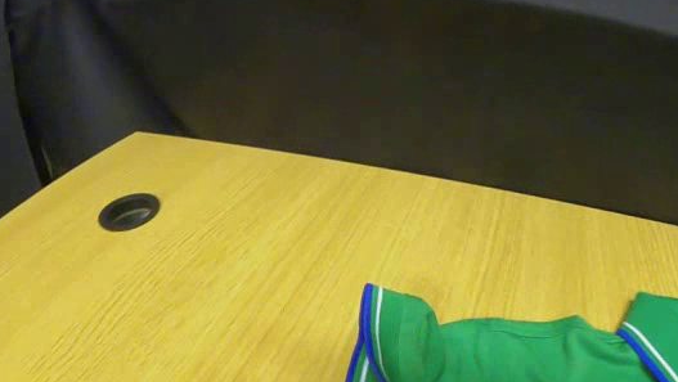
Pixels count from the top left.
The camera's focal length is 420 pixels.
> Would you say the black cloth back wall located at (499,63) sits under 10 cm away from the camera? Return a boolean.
false
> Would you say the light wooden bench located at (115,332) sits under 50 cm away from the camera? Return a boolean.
true
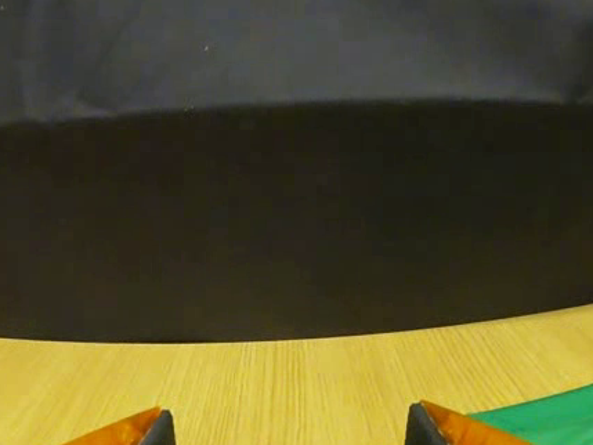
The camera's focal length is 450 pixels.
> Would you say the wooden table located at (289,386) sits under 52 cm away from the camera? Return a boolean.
true
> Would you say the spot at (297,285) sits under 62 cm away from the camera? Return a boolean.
true
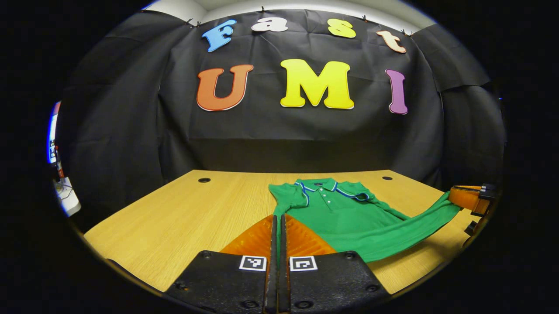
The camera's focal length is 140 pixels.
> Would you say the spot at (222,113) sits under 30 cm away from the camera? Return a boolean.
false
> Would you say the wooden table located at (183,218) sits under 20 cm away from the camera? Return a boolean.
false
